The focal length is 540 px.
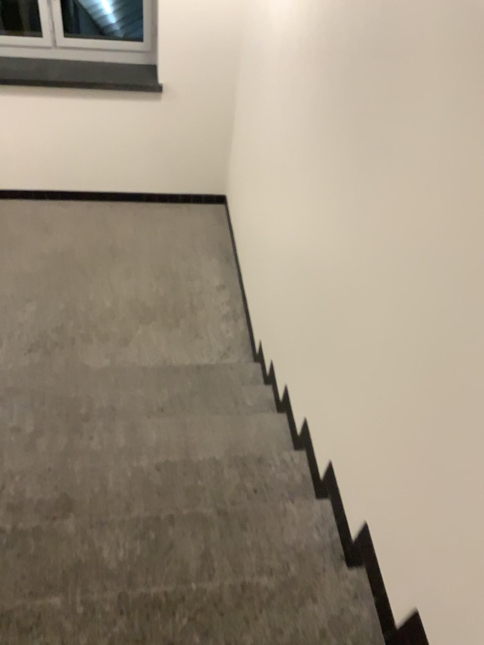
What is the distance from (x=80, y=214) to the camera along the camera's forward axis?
171 inches

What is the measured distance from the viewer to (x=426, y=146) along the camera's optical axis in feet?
4.14

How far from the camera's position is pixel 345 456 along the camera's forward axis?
73.1 inches

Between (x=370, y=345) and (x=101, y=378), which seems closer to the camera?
(x=370, y=345)

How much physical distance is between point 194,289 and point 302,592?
253 centimetres

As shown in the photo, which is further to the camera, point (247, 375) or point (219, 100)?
point (219, 100)

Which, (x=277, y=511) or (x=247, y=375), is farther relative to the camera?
(x=247, y=375)

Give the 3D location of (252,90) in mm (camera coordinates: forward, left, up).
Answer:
(3406, -69, 1412)

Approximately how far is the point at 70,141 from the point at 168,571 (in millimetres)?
3417

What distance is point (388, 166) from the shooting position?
148cm

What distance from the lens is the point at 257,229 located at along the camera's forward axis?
332 cm

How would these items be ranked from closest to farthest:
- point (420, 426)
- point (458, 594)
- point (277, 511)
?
point (458, 594), point (420, 426), point (277, 511)

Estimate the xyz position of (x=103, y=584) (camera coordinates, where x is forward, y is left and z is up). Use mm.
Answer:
(1652, 419, -818)

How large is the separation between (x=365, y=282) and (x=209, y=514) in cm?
98

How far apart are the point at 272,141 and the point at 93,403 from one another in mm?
1646

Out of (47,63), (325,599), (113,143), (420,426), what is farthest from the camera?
(113,143)

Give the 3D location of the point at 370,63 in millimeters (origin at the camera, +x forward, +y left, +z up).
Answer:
(1586, -378, 738)

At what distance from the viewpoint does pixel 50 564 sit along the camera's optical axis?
5.59 ft

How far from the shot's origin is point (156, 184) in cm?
447

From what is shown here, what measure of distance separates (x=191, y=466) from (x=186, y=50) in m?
2.92

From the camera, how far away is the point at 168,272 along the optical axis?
3977 millimetres

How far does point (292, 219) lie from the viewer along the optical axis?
2480 mm

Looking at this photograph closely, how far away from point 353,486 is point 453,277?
2.92ft
